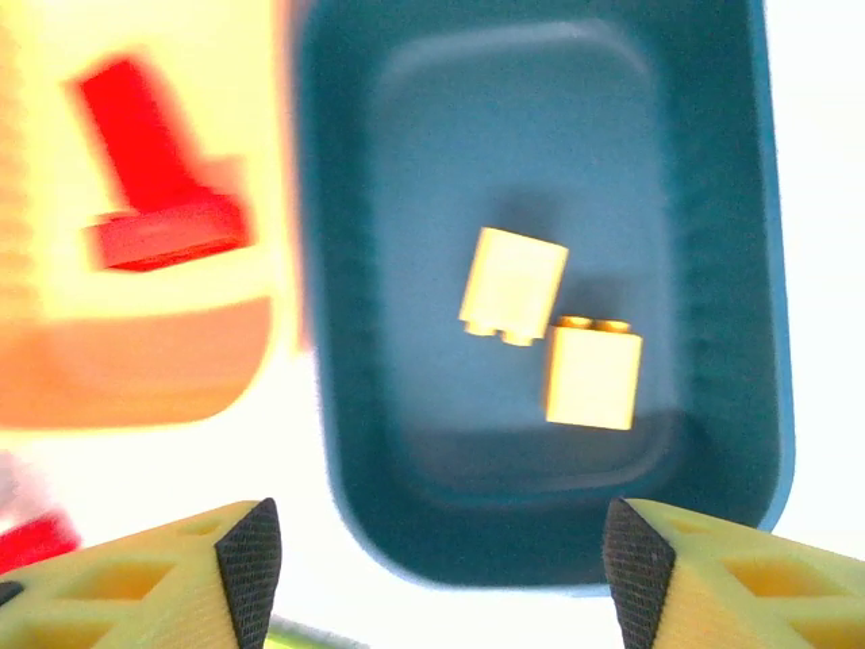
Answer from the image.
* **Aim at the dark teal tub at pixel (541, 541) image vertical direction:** Down
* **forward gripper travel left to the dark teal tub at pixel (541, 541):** 3.4 in
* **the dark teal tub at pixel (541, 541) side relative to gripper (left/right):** Right
